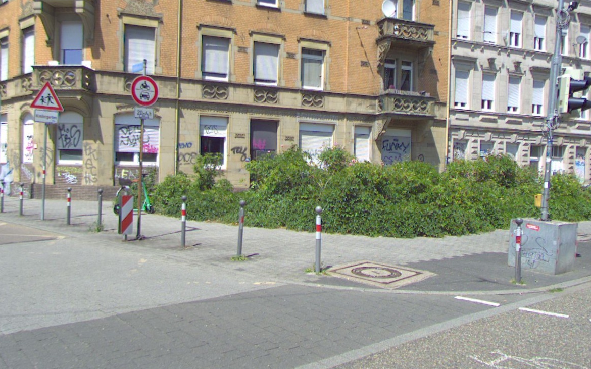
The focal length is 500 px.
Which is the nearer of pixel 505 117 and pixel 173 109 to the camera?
pixel 173 109

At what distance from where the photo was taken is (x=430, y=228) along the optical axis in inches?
441

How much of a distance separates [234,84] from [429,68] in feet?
33.8

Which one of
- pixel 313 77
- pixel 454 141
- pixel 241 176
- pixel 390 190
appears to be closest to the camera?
pixel 390 190

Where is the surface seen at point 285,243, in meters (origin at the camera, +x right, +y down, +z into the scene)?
(-0.20, 1.08, 9.62)

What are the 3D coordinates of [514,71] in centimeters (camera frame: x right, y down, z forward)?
(1200, -594, 2776)

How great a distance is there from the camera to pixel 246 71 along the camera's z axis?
21.5 m

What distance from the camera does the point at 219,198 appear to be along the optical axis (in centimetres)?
1434

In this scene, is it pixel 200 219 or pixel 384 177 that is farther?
pixel 200 219

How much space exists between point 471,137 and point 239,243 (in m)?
20.4

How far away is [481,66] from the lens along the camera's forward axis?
27.1 m

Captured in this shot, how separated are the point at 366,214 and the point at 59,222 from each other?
7.54 meters

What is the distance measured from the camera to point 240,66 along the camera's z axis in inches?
844

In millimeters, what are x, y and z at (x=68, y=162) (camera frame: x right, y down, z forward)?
(-8984, -850, 19490)

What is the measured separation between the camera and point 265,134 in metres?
22.2

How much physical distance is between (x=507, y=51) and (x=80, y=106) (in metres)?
22.0

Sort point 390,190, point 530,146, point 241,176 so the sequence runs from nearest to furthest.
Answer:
point 390,190 → point 241,176 → point 530,146

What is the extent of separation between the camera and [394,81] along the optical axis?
971 inches

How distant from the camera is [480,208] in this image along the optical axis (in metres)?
13.1

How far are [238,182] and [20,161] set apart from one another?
9.17 metres

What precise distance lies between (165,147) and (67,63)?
15.5 feet

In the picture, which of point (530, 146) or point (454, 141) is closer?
point (454, 141)

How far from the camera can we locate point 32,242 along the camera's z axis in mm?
9410
